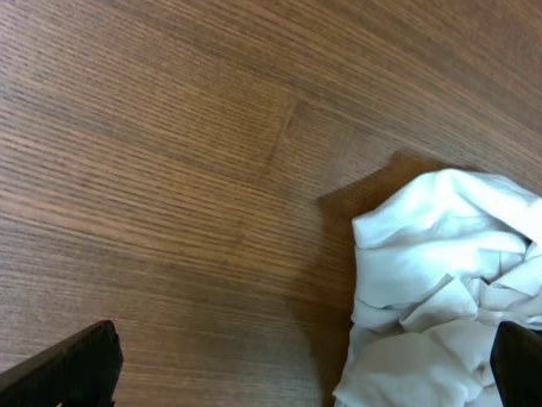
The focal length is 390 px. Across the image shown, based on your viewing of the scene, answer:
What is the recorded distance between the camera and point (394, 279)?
20.6cm

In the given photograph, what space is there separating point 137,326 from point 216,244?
0.187 feet

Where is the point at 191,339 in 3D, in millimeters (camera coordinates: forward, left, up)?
(212, 42, -73)

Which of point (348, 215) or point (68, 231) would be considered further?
point (348, 215)

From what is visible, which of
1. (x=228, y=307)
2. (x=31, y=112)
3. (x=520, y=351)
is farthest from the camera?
(x=228, y=307)

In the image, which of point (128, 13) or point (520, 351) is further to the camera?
point (128, 13)

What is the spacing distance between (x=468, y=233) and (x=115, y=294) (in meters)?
0.193

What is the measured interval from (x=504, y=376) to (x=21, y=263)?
7.49 inches

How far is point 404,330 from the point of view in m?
0.212

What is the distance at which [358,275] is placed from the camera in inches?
8.51

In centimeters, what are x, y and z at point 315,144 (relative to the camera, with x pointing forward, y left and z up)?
(20.5, -2.4, 3.1)

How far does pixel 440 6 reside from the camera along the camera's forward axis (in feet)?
0.675

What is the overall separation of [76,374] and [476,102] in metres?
0.242

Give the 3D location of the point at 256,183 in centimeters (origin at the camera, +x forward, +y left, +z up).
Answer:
(20.1, 0.7, 1.0)

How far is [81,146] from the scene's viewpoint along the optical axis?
0.176 metres

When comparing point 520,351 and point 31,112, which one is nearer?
point 520,351

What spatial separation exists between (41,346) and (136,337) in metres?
0.041

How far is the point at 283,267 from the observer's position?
0.217 meters

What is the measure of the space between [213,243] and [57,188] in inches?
2.88

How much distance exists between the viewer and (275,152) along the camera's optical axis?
0.200 metres

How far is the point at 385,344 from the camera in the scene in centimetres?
20.6

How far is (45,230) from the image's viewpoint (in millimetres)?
180

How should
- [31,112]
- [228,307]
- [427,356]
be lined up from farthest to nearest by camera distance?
[228,307]
[427,356]
[31,112]
